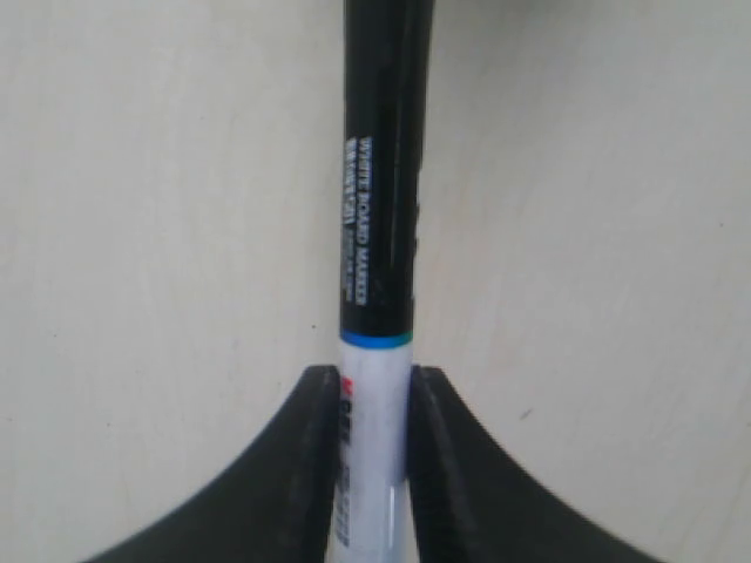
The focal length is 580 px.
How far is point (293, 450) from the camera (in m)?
0.083
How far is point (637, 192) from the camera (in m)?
0.133
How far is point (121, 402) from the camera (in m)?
0.190
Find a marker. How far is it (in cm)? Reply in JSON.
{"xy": [387, 32], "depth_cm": 8.9}
